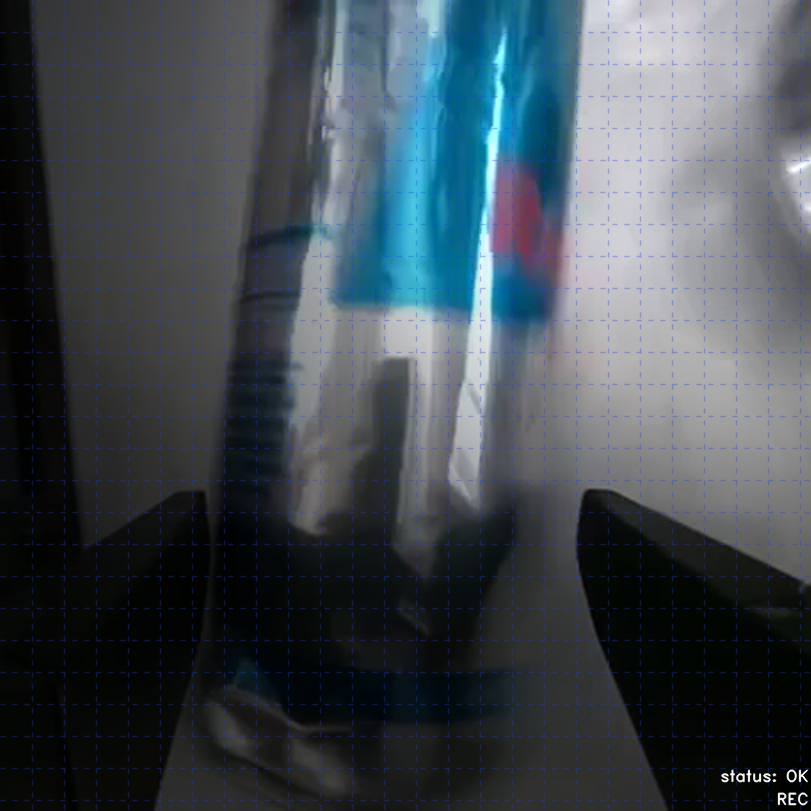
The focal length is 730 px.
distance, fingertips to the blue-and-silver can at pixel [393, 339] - 0.034 m
